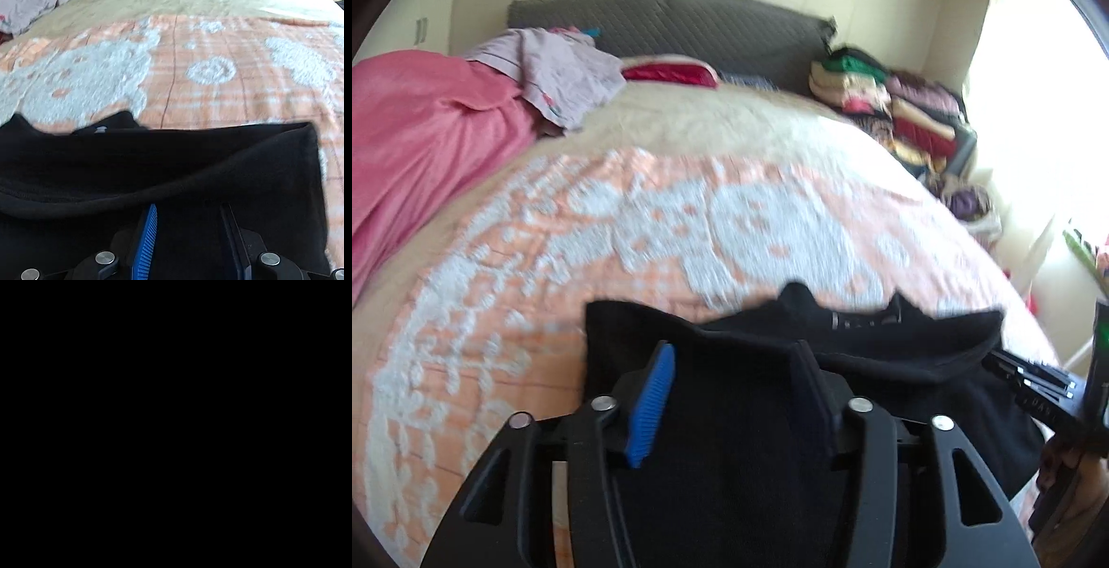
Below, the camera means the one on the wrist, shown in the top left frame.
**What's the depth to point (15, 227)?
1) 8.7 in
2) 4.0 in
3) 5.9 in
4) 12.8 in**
3)

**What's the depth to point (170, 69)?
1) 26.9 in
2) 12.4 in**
2)

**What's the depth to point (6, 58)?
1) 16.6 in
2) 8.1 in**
1)

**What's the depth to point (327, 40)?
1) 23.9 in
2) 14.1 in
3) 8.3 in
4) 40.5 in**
2)

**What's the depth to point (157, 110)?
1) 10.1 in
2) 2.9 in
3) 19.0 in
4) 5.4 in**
1)

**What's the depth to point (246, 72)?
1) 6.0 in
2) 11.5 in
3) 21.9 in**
2)

